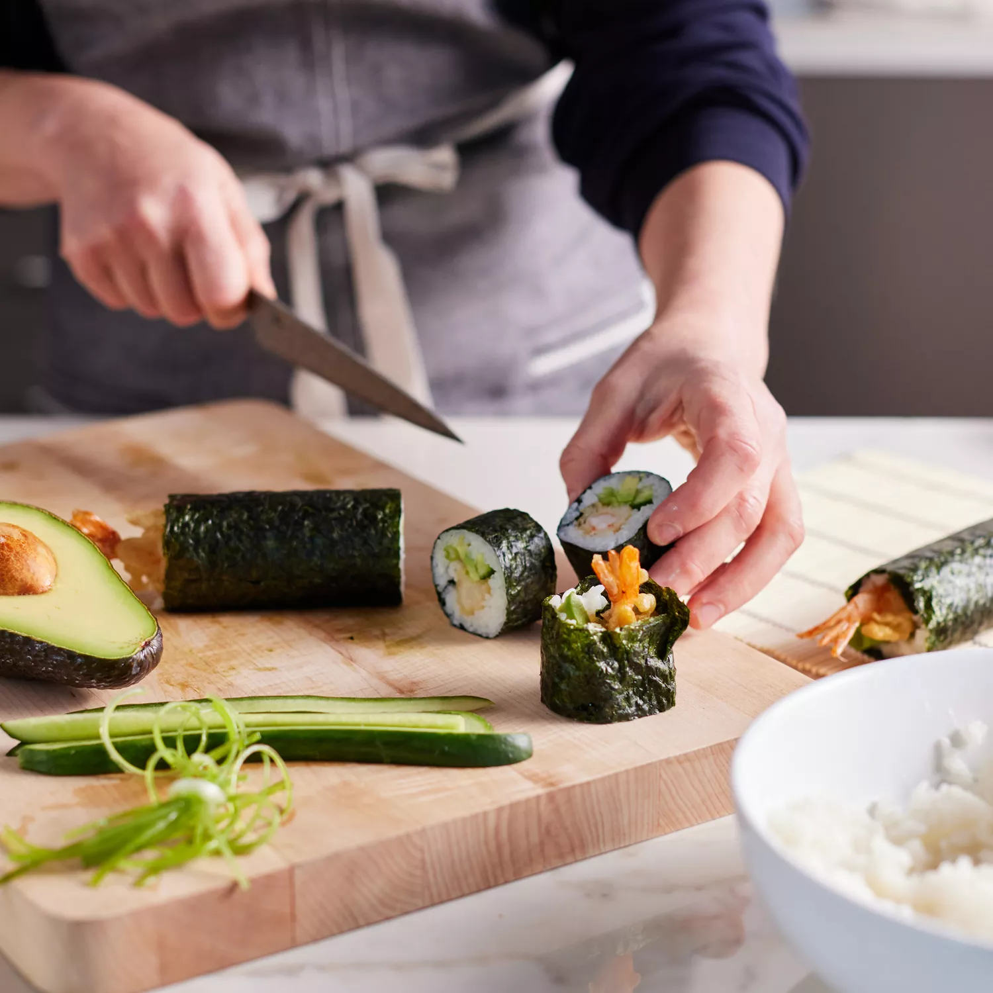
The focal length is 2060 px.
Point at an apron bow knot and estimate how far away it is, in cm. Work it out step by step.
Position in the image: (361, 250)
Endpoints: (343, 411), (351, 161)
Apparent size = √((351 − 343)² + (411 − 161)²) = 250 px
Real size ≈ 13.1 cm
Distance from the camera = focal length × real size / apparent size = 2060 × 13.1 / 250 = 107.9 cm
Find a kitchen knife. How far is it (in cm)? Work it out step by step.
Position in the image: (333, 363)
Endpoints: (248, 308), (461, 441)
Apparent size = √((461 − 248)² + (441 − 308)²) = 251 px
Real size ≈ 11.2 cm
Distance from the camera = focal length × real size / apparent size = 2060 × 11.2 / 251 = 91.9 cm
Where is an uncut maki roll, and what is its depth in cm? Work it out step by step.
Position in the image: (264, 549)
Endpoints: (106, 552), (401, 546)
Apparent size = √((401 − 106)² + (552 − 546)²) = 295 px
Real size ≈ 11.6 cm
Distance from the camera = focal length × real size / apparent size = 2060 × 11.6 / 295 = 81.0 cm
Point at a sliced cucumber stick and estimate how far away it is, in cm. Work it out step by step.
Position in the image: (299, 750)
Endpoints: (17, 754), (529, 742)
Apparent size = √((529 − 17)² + (754 − 742)²) = 512 px
Real size ≈ 17.1 cm
Distance from the camera = focal length × real size / apparent size = 2060 × 17.1 / 512 = 68.8 cm
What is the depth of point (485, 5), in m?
1.060
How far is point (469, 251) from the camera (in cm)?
113.6
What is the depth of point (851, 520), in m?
0.923
